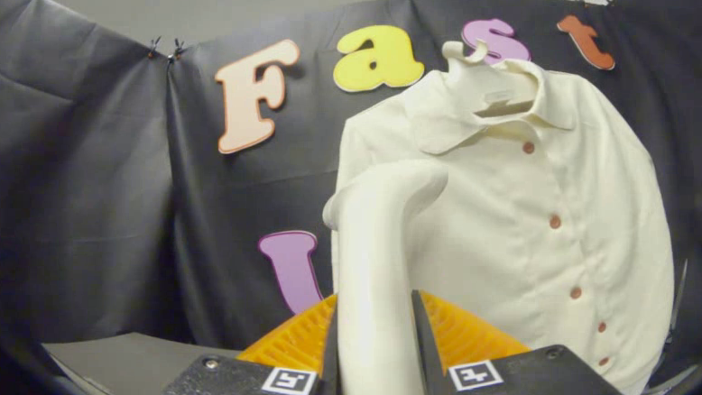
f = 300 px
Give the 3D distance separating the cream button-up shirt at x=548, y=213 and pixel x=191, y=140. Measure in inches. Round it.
Around 32 in

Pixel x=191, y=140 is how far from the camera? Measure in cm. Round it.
Around 72 cm

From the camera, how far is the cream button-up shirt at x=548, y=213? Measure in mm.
Around 267 mm

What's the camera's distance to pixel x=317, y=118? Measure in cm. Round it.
Around 68 cm

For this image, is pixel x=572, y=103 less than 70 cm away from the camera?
Yes

